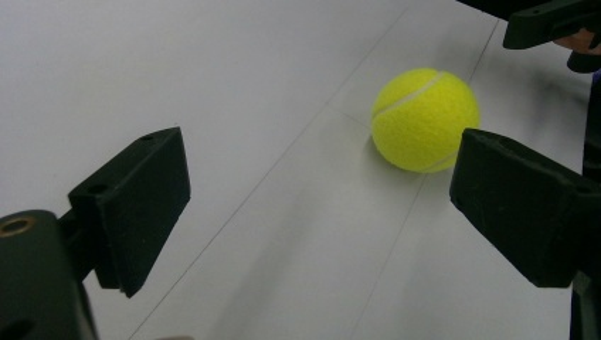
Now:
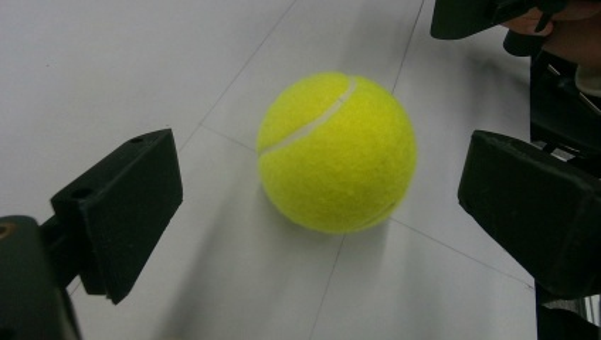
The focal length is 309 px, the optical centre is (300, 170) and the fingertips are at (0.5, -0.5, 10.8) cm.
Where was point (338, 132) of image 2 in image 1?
[431, 97]
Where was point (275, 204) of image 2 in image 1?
[379, 149]
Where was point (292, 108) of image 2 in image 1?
[401, 85]
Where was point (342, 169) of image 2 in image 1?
[431, 118]
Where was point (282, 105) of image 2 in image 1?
[394, 84]
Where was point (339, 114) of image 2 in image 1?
[432, 87]
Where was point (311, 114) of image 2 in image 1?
[414, 87]
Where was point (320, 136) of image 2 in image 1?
[420, 99]
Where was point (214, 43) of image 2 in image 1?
[333, 55]
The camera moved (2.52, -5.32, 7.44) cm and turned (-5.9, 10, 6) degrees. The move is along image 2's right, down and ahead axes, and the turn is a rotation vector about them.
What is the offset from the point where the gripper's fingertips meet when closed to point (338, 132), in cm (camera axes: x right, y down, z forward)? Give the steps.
In image 1: (431, 97)
Lens distortion: small
With the camera's turn undone = (431, 97) rotated by (5.9, -10, -6) degrees = (365, 57)
Disparity in y = 57 - 132 = -75 px
Pixels from centre = 57 - 170 = -113 px
Depth = (focal length * move down - pixels from centre * move ahead) / disparity = (309 * (-5.32) - (-113) * 7.44) / (-75) = (-1643.88 - (-840.72)) / (-75) = -803.16 / (-75) = 10.7 cm
Right of the camera = (x - centre x) * depth / focal length = (338 - 300) * 10.7 / 309 = 1.3 cm
Down from the camera = (y - centre y) * depth / focal length = (132 - 170) * 10.7 / 309 = -1.3 cm
From the fingertips = (right, down, depth) - fingertips = (1.3, -1.3, 10.7) - (0.5, -0.5, 10.8) = (0.8, -0.8, -0.1) cm
Between the fingers? yes
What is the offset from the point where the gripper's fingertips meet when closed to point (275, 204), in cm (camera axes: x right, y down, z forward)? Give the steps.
In image 1: (379, 149)
Lens distortion: small
With the camera's turn undone = (379, 149) rotated by (5.9, -10, -6) degrees = (320, 112)
Disparity in y = 112 - 204 = -92 px
Pixels from centre = 112 - 170 = -58 px
Depth = (focal length * move down - pixels from centre * move ahead) / disparity = (309 * (-5.32) - (-58) * 7.44) / (-92) = (-1643.88 - (-431.52)) / (-92) = -1212.36 / (-92) = 13.2 cm
Right of the camera = (x - centre x) * depth / focal length = (275 - 300) * 13.2 / 309 = -1.1 cm
Down from the camera = (y - centre y) * depth / focal length = (204 - 170) * 13.2 / 309 = 1.5 cm
From the fingertips = (right, down, depth) - fingertips = (-1.1, 1.5, 13.2) - (0.5, -0.5, 10.8) = (-1.6, 2.0, 2.4) cm
Between the fingers? no
